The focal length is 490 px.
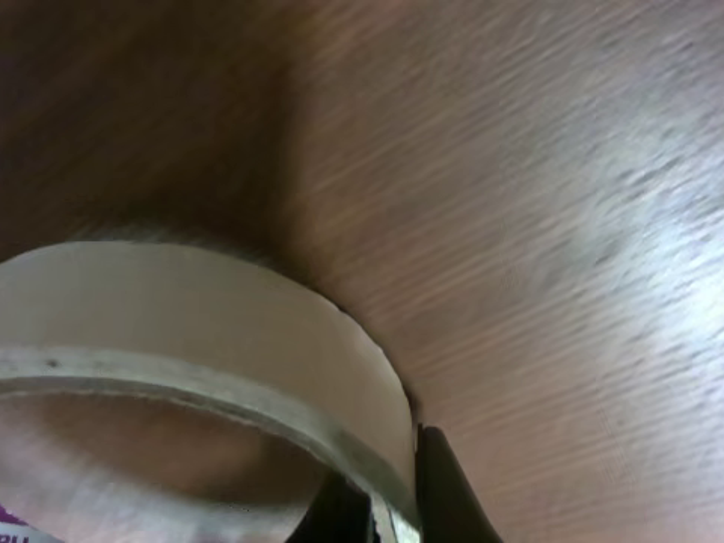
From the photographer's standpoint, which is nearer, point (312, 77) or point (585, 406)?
point (312, 77)

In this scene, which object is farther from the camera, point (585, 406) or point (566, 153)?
point (585, 406)

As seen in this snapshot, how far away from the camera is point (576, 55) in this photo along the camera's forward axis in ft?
0.19

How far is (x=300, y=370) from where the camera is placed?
63 mm

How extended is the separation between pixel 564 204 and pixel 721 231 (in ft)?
0.08

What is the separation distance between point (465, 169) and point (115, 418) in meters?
0.08

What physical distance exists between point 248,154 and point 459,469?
55mm

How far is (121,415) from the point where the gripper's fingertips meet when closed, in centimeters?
5.3

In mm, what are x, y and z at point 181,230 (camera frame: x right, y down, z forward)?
(-27, -6, 76)

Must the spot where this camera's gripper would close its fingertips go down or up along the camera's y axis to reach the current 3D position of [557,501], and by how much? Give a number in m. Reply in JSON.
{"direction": "down", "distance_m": 0.019}

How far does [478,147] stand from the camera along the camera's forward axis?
6.6cm

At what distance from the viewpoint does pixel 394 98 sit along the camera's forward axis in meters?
0.06

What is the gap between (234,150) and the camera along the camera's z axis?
6.9cm

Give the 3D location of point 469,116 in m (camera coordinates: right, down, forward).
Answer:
(0.014, -0.021, 0.064)

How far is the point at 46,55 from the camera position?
2.51 inches

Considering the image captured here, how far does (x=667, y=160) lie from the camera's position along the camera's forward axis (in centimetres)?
6.6

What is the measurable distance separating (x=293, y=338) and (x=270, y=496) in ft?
0.20

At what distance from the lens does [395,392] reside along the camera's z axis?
3.28 inches

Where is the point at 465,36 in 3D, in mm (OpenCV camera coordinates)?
(13, -29, 59)

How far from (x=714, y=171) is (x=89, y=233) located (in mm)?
93

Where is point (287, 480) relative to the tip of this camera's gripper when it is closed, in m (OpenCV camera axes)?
(-0.023, 0.010, 0.010)

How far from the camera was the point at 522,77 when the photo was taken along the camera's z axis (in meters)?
0.06

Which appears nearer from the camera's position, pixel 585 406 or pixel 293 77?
pixel 293 77

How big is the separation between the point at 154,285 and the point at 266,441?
0.155ft

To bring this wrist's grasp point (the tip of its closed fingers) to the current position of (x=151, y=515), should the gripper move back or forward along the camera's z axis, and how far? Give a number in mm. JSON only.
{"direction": "forward", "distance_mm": 18}
